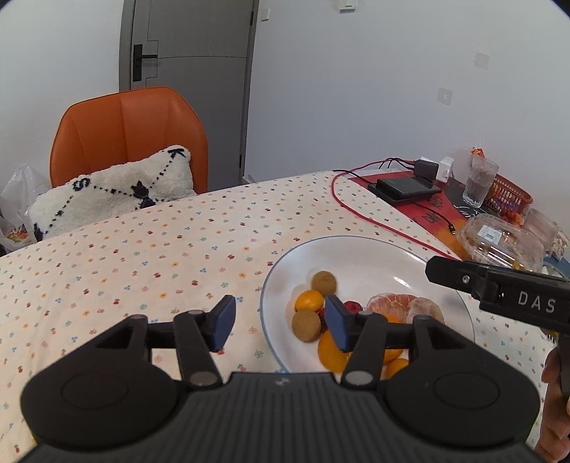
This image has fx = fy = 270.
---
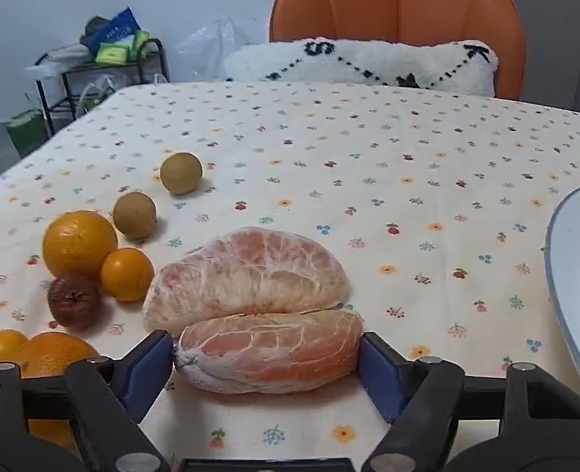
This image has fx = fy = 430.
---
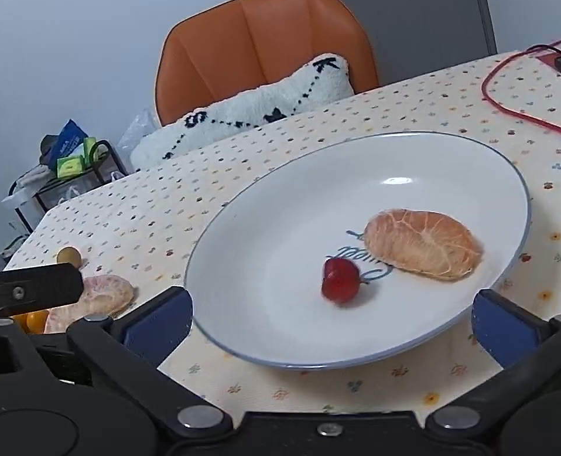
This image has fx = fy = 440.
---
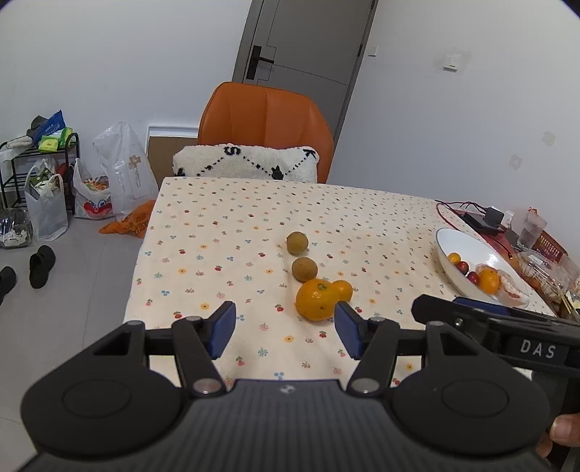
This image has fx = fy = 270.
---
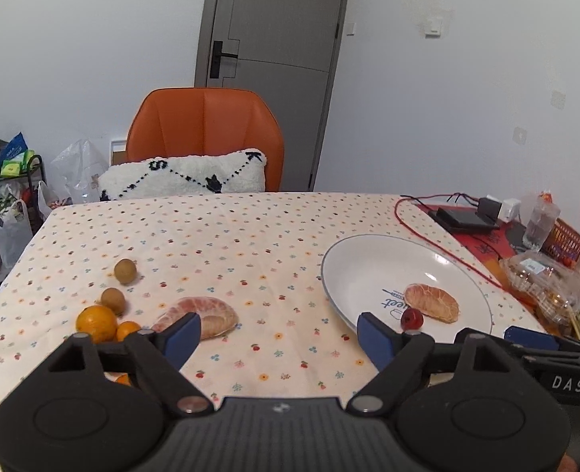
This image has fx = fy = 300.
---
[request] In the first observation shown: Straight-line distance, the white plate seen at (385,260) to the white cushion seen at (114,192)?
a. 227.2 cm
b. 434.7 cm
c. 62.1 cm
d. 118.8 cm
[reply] c. 62.1 cm
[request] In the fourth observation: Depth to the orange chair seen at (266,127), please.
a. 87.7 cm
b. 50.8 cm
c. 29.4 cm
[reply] a. 87.7 cm
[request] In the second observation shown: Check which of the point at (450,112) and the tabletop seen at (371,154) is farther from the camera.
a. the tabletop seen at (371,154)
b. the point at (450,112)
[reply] b. the point at (450,112)
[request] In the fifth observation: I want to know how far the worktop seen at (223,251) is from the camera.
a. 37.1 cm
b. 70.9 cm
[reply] a. 37.1 cm
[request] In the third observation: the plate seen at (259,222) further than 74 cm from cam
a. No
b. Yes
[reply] a. No
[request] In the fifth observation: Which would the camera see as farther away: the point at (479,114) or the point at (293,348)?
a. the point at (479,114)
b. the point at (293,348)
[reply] a. the point at (479,114)
